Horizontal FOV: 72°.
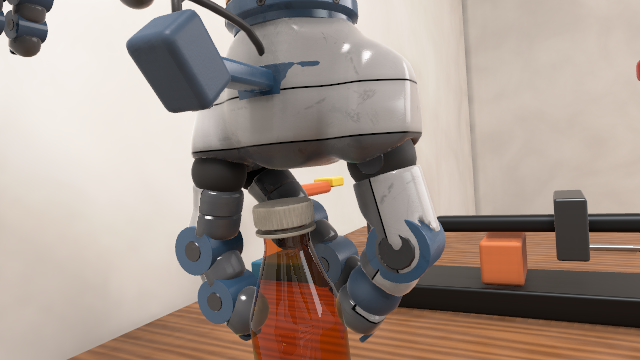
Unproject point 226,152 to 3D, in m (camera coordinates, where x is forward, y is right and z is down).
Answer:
(0.194, -0.041, -0.012)

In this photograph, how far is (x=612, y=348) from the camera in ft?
1.282

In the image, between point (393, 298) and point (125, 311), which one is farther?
point (125, 311)

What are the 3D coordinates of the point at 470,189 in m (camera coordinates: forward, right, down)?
(3.041, 1.035, 0.065)

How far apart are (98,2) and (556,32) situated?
9.851ft

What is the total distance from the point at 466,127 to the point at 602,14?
1.040m

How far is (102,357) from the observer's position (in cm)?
46.1

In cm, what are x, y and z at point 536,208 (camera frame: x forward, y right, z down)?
(299.3, 146.5, 19.3)

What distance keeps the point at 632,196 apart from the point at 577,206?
9.319 ft

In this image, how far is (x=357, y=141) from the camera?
165 millimetres

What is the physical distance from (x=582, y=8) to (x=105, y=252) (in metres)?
3.160

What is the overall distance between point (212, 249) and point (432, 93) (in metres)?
2.145

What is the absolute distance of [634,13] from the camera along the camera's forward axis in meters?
2.662

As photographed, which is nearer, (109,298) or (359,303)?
(359,303)

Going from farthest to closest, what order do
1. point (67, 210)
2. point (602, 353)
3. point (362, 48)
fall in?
point (67, 210) > point (602, 353) > point (362, 48)

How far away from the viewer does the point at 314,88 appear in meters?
0.170

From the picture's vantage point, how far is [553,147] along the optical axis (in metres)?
2.917

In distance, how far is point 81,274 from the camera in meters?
0.542

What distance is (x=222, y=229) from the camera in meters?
0.202

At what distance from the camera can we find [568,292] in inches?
17.95

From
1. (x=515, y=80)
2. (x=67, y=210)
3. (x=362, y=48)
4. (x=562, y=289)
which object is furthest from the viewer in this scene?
(x=515, y=80)

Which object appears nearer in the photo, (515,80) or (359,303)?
(359,303)

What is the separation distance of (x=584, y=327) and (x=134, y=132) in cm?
59.4
